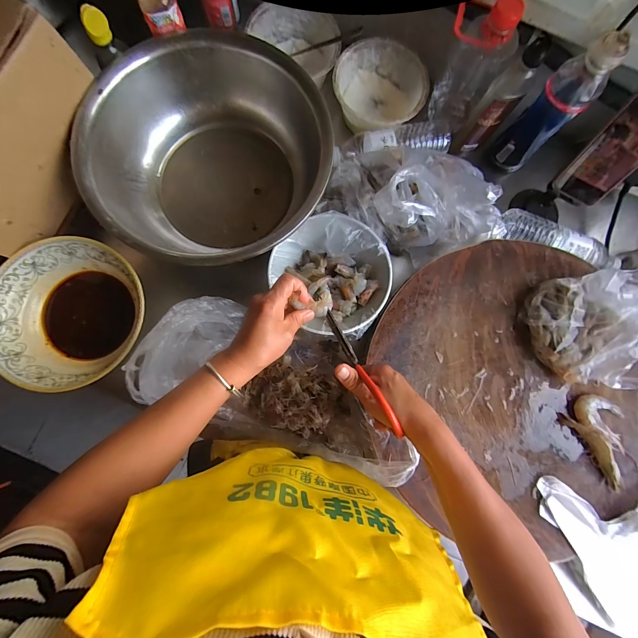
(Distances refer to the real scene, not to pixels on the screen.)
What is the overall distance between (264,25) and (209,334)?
564mm

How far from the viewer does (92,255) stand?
46.7 cm

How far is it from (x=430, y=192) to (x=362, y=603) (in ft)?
1.386

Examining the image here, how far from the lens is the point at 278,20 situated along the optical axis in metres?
0.547

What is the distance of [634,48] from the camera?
0.418 m

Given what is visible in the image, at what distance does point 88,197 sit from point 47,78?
0.502 feet

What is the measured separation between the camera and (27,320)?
1.521ft

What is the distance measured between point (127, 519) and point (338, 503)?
15.9cm

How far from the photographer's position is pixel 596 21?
37.5 centimetres

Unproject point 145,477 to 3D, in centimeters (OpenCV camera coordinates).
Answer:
(-16.5, 15.0, 28.3)

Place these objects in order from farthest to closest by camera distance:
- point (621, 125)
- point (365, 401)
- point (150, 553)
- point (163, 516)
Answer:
point (621, 125)
point (365, 401)
point (163, 516)
point (150, 553)

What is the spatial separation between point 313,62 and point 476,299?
0.547 m

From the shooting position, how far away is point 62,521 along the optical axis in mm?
236

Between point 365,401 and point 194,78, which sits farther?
point 194,78

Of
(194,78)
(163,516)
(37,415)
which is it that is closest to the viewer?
(163,516)

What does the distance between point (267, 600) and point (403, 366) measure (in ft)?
1.092

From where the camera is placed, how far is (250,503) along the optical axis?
22.8cm

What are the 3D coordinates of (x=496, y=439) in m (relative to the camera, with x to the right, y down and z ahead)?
(0.264, 0.179, 0.442)

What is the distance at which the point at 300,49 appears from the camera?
22.65 inches

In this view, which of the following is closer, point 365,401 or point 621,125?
point 365,401

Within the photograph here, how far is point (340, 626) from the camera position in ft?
0.512

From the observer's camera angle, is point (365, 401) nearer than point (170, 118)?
Yes

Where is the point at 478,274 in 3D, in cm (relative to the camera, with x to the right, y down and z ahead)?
(25.1, -7.0, 46.9)
